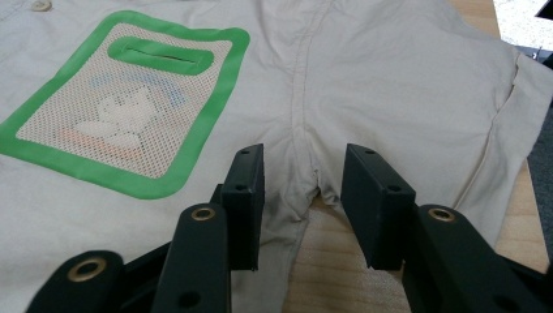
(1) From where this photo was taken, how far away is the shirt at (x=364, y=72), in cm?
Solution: roughly 12.5 cm
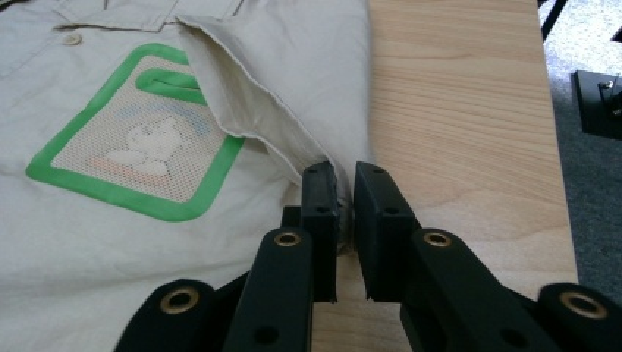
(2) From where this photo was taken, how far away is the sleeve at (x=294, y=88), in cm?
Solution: roughly 16.1 cm
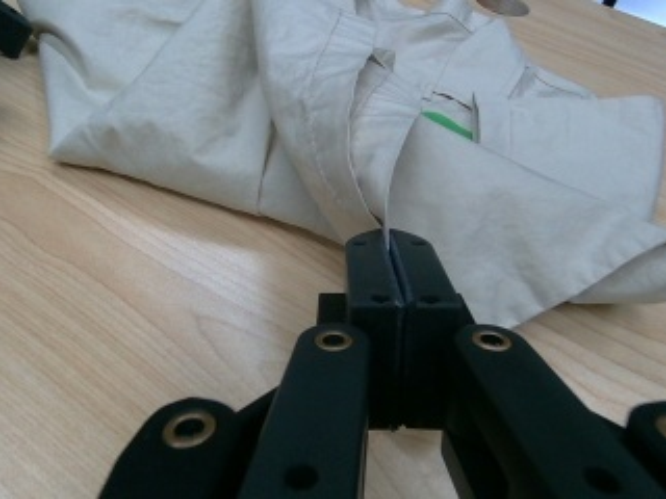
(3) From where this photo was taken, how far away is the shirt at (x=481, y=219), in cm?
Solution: roughly 17.4 cm
